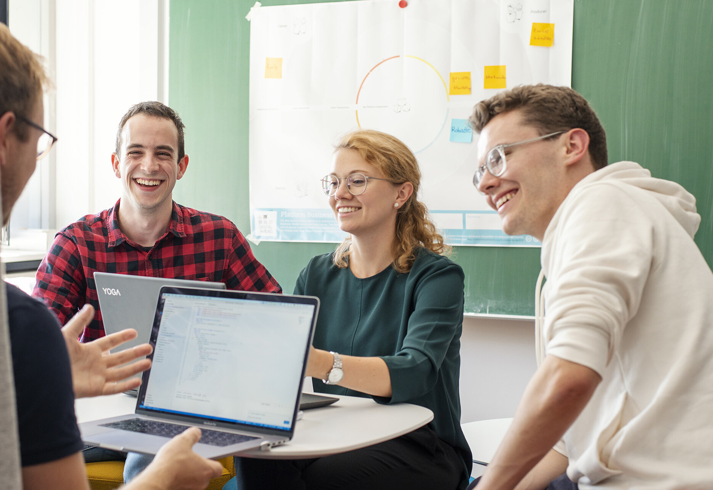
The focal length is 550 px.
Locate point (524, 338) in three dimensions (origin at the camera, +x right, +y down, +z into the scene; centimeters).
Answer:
(76, 42, 249)

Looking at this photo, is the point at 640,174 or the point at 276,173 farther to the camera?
the point at 276,173

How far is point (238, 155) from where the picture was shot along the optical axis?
2752 millimetres

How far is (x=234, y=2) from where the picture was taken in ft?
8.93

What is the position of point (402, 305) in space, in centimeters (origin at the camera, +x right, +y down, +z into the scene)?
(14, 18, 168)

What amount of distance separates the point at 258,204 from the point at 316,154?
1.27 feet

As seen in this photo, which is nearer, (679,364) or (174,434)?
(679,364)

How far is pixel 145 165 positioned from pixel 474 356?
5.34ft

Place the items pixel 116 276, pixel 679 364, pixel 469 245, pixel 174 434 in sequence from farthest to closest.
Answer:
pixel 469 245 → pixel 116 276 → pixel 174 434 → pixel 679 364

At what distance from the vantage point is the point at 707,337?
0.91 m

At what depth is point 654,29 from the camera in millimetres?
2223

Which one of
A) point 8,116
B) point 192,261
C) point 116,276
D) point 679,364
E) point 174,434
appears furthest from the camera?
point 192,261

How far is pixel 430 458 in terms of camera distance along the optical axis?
1.44 meters

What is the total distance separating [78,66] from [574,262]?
296 cm

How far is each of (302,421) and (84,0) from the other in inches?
109

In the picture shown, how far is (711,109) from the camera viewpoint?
218 cm

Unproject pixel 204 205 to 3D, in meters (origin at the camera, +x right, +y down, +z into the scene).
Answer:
(-0.77, -0.20, 2.80)

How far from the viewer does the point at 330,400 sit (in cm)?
140

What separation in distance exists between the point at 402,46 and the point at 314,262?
118 centimetres

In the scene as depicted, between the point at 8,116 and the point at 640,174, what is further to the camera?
the point at 640,174

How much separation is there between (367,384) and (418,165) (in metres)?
1.18

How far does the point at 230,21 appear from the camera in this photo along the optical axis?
2.72m

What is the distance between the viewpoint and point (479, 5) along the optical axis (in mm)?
2400
